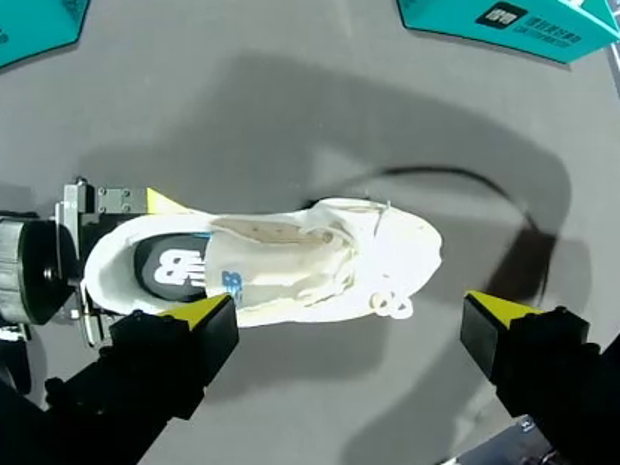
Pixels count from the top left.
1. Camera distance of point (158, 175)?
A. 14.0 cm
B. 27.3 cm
B
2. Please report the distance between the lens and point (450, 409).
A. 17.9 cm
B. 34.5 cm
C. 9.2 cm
B
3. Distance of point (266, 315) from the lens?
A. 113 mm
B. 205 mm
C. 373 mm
B
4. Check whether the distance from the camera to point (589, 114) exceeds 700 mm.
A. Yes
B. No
B
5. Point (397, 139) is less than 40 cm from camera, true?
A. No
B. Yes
B
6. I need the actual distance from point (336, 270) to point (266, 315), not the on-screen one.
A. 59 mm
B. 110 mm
A
